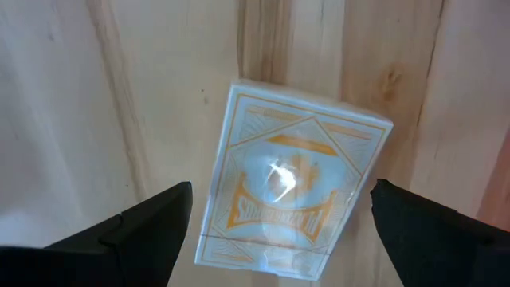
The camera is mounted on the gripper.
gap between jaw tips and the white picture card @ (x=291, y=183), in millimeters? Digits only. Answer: 5
